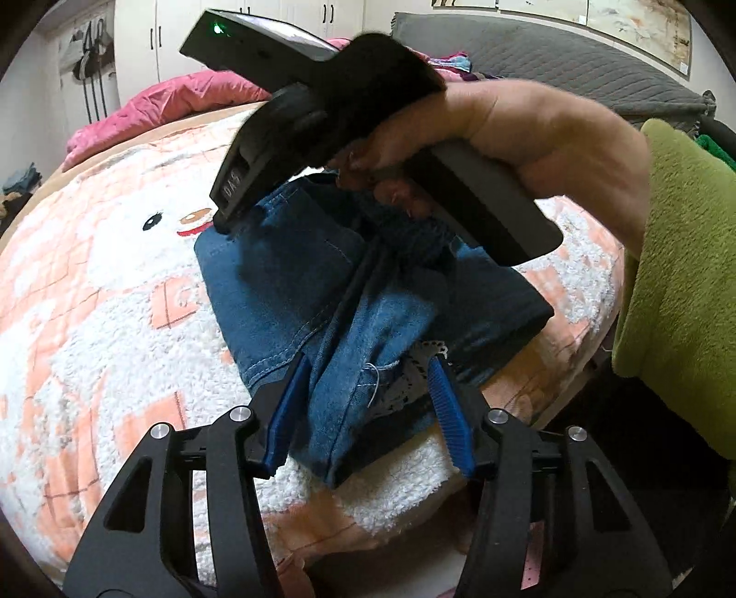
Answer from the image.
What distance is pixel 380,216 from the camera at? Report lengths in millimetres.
154 mm
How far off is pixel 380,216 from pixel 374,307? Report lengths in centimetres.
5.5 cm
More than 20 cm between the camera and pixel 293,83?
no
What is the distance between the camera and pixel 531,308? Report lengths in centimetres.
15.7 cm
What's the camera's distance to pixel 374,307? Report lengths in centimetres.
13.0 cm
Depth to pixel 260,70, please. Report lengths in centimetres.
8.5 cm
